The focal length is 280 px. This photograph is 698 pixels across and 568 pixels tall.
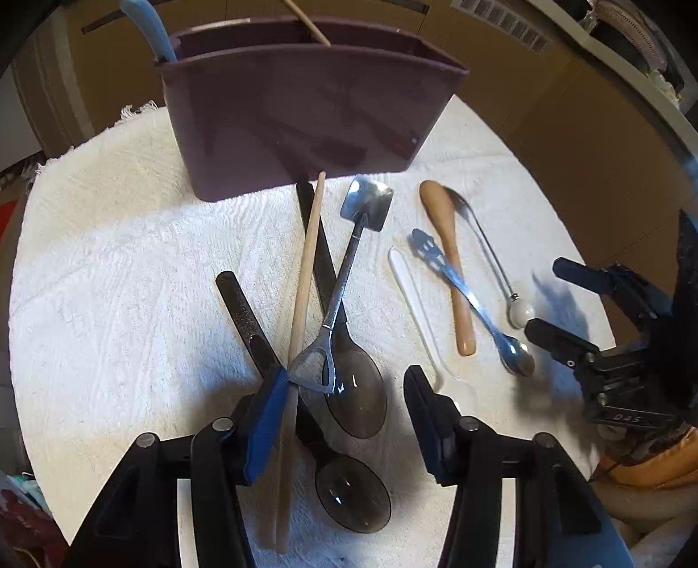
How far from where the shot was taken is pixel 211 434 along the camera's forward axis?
2.54 inches

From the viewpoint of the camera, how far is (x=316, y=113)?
0.443ft

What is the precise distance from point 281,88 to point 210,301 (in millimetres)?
122

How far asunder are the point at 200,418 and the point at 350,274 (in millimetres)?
121

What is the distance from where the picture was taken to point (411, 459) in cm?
13.1

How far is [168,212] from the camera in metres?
0.155

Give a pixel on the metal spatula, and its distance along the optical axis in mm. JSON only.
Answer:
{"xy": [341, 282], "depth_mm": 165}

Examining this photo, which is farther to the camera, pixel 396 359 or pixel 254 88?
pixel 396 359

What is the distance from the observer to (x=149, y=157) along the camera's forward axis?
170 mm

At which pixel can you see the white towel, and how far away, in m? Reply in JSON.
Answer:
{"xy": [125, 246], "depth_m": 0.138}

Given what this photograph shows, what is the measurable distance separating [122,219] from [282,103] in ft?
0.452

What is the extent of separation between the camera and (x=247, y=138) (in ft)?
0.436

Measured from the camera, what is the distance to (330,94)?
12.6 centimetres

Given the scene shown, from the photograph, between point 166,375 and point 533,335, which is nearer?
point 166,375

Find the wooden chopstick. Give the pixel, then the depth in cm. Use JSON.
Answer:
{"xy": [304, 309], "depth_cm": 15.3}

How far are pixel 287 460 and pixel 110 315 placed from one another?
0.136m

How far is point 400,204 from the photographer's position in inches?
8.05

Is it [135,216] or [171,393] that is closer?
[171,393]

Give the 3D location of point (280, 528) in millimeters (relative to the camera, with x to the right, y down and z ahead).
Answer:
(-36, 128, 99)

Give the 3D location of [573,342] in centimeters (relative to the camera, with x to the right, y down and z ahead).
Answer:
(13.4, 3.2, 12.0)
